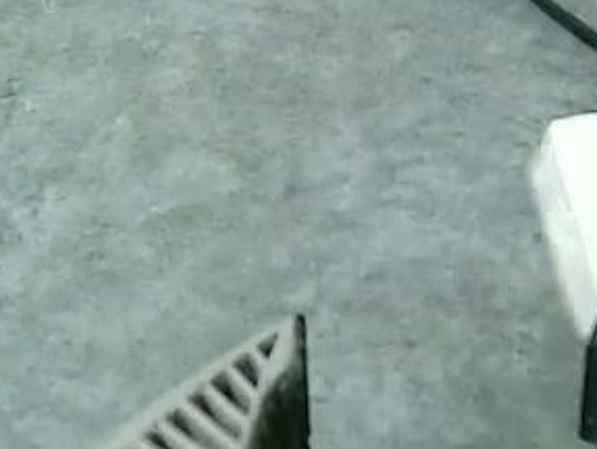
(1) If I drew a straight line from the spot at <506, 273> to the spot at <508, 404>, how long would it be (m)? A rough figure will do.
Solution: 0.03 m.
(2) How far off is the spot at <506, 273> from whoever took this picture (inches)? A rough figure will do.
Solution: 9 in.
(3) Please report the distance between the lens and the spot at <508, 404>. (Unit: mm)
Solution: 212 mm.
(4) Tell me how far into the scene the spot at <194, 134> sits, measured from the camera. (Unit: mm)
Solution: 249 mm.
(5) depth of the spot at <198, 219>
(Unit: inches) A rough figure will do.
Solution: 9 in.
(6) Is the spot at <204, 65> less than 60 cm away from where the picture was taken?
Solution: Yes.
